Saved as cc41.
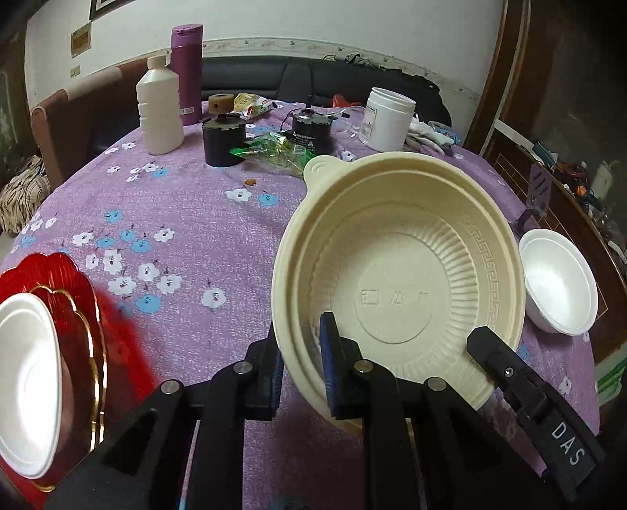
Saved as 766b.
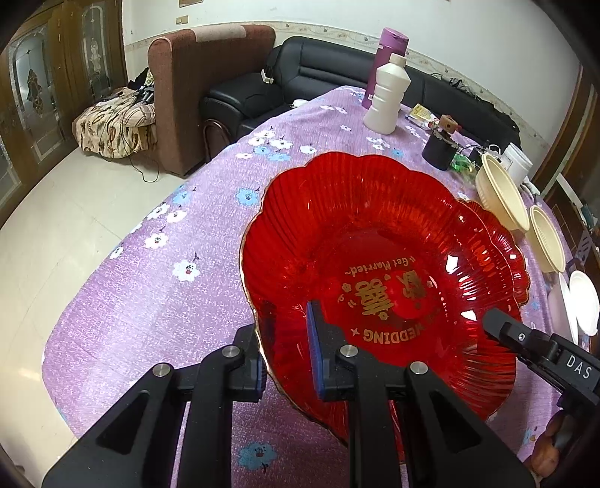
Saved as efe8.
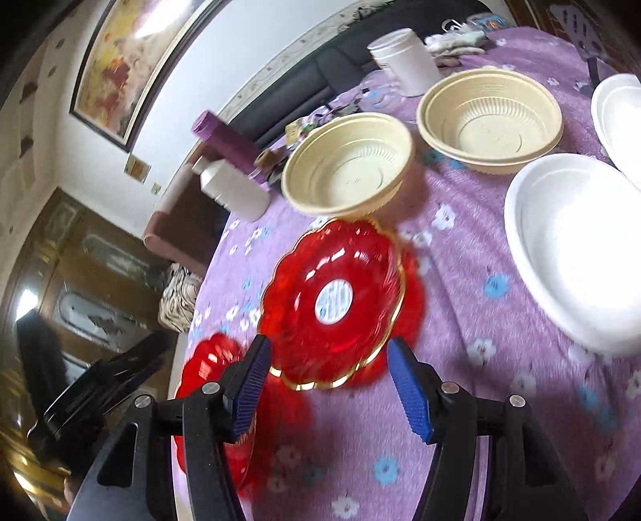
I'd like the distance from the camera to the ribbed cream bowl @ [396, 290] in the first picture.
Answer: 5.5 inches
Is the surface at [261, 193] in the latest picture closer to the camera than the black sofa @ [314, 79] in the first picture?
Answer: Yes
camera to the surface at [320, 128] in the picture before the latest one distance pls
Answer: 12.5 inches
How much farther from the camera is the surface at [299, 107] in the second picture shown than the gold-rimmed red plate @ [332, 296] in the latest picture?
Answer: 5.4 inches
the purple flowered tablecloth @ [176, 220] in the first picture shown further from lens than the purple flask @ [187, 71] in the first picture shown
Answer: No
